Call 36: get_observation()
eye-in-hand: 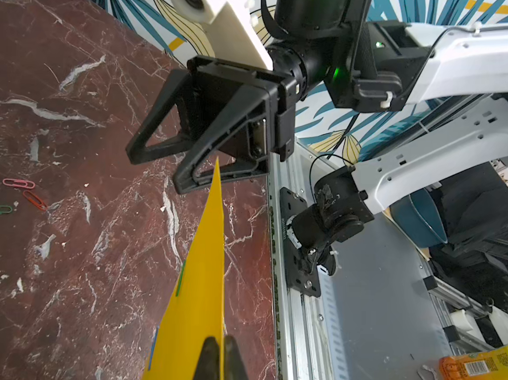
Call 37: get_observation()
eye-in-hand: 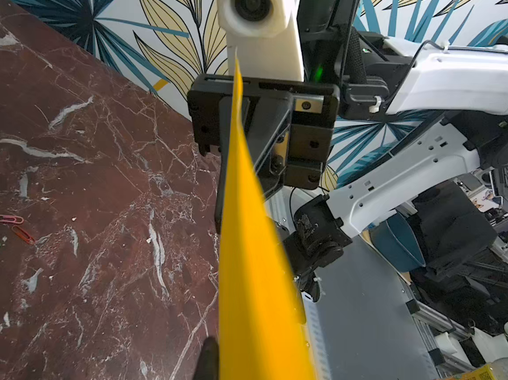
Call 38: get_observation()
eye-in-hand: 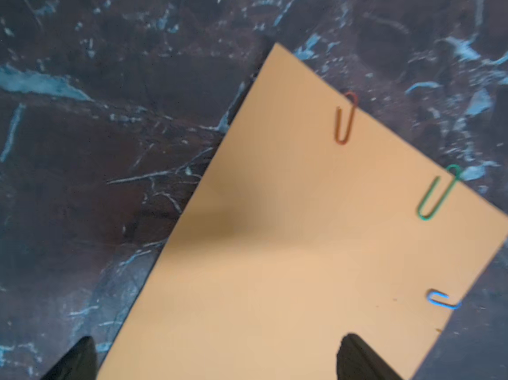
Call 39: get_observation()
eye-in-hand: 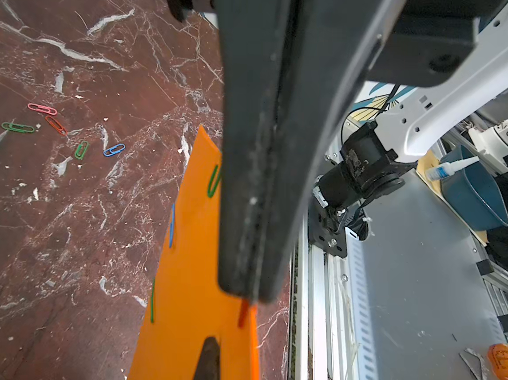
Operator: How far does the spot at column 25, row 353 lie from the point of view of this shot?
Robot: 21.1 cm.
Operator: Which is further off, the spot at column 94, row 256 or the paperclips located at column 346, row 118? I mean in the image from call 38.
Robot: The paperclips located at column 346, row 118.
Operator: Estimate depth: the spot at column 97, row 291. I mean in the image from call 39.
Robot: 25.9 cm.
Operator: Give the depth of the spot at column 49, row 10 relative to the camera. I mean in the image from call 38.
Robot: 9.5 cm.
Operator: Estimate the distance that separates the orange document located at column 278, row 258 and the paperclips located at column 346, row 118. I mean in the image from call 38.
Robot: 6.6 cm.
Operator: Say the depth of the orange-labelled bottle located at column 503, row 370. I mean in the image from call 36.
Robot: 57.9 cm.
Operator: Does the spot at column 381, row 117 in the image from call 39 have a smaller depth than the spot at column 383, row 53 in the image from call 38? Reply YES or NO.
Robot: NO.
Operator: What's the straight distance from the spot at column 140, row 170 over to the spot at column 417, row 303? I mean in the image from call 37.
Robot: 78.5 cm.
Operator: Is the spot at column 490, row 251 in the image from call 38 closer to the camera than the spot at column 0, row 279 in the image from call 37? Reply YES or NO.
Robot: YES.
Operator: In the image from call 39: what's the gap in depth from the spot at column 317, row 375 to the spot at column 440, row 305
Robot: 22.2 cm.
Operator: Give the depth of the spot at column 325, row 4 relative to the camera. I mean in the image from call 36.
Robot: 23.4 cm.
